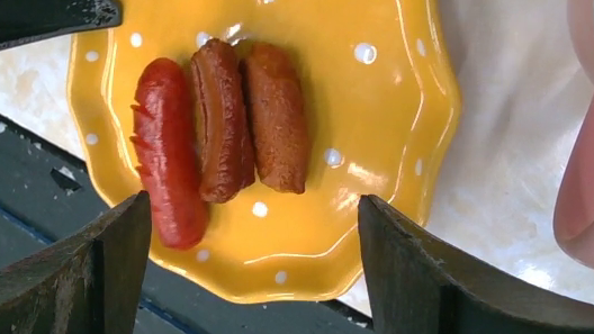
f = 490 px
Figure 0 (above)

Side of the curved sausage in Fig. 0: left.
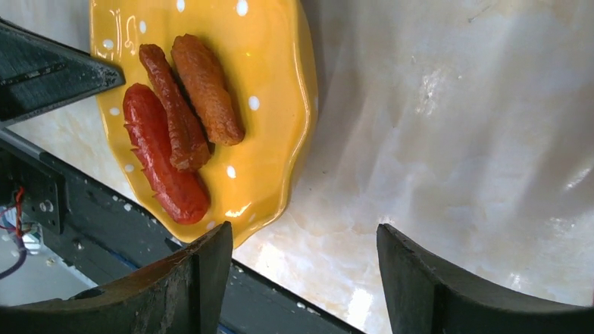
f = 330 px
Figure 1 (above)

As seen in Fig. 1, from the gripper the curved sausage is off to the left.
